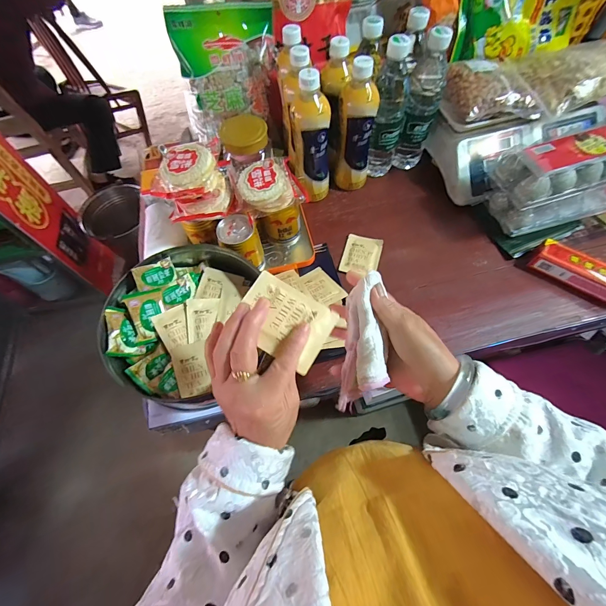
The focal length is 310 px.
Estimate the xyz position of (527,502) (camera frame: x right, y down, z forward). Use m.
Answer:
(0.123, 0.110, 0.168)

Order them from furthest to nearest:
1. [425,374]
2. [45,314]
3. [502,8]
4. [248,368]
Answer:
1. [45,314]
2. [502,8]
3. [425,374]
4. [248,368]

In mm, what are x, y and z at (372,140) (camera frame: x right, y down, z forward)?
(121, -284, 536)

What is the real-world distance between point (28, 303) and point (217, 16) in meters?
1.366

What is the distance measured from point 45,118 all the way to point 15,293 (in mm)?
746

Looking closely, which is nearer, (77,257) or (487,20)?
(487,20)

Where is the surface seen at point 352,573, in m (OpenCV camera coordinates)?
(0.027, 0.149, 0.170)

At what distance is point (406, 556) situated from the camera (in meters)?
0.172

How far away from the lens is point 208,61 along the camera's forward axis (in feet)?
1.675

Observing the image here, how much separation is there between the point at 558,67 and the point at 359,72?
1.084ft

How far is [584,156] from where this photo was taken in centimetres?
41.4

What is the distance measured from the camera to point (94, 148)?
4.781 ft

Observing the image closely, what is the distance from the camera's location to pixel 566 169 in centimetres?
41.5

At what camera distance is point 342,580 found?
16.7 centimetres

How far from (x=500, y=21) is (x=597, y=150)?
285 millimetres

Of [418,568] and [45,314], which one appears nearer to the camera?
[418,568]

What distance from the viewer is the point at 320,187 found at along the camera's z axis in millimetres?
553

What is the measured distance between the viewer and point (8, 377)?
1.165 meters

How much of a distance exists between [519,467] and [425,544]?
8.5 centimetres

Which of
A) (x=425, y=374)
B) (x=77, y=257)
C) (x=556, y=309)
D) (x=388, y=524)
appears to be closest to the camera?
(x=388, y=524)

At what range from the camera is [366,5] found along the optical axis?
1.823 ft

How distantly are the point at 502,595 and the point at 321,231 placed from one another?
490 millimetres

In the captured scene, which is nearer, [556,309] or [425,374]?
[425,374]
